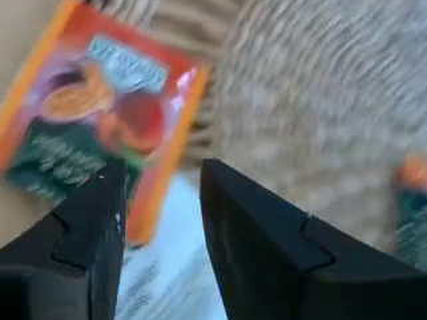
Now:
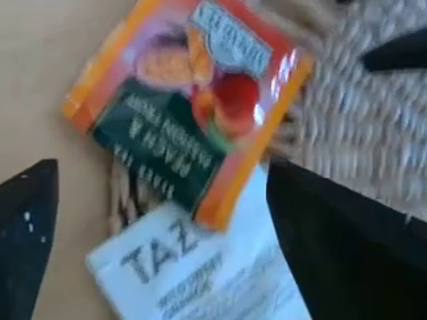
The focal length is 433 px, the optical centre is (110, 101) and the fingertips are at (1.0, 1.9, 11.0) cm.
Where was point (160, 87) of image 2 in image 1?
[66, 122]
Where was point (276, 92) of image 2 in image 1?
[179, 103]
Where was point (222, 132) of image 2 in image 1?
[133, 150]
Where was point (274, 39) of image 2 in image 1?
[169, 56]
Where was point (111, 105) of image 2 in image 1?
[21, 147]
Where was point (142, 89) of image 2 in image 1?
[49, 127]
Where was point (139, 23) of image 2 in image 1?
[36, 69]
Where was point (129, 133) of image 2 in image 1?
[42, 169]
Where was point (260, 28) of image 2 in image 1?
[154, 50]
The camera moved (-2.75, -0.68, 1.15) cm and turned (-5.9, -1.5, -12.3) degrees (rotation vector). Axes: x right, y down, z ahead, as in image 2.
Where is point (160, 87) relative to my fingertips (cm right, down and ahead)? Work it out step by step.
Match in image 1: (66, 122)
Lens distortion: small
With the camera's turn undone = (66, 122) rotated by (5.9, 1.5, 12.3) degrees = (79, 69)
Disparity in x = 79 - 160 = -81 px
Pixels from centre = 79 - 110 = -31 px
Depth = (focal length × move right - pixels from centre × move ahead) / disparity = (433 × (-2.75) - (-31) × 1.15) / (-81) = (-1190.75 - (-35.65)) / (-81) = -1155.1 / (-81) = 14.3 cm
Right of the camera = (x - centre x) × depth / focal length = (160 - 110) × 14.3 / 433 = 1.7 cm
Down from the camera = (y - centre y) × depth / focal length = (87 - 101) × 14.3 / 433 = -0.5 cm
From the fingertips = (right, down, depth) - fingertips = (1.7, -0.5, 14.3) - (1.0, 1.9, 11.0) = (0.7, -2.4, 3.3) cm
Would closing now pinch that exact spot? no
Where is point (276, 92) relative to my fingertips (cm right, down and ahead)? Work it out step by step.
Match in image 1: (179, 103)
Lens distortion: small
With the camera's turn undone = (179, 103) rotated by (5.9, 1.5, 12.3) degrees = (194, 75)
Disparity in x = 194 - 276 = -82 px
Pixels from centre = 194 - 110 = 84 px
Depth = (focal length × move right - pixels from centre × move ahead) / disparity = (433 × (-2.75) - 84 × 1.15) / (-82) = (-1190.75 - 96.6) / (-82) = -1287.35 / (-82) = 15.7 cm
Right of the camera = (x - centre x) × depth / focal length = (276 - 110) × 15.7 / 433 = 6.0 cm
Down from the camera = (y - centre y) × depth / focal length = (92 - 101) × 15.7 / 433 = -0.3 cm
From the fingertips = (right, down, depth) - fingertips = (6.0, -0.3, 15.7) - (1.0, 1.9, 11.0) = (5.0, -2.2, 4.7) cm
Would closing now pinch that exact spot? no
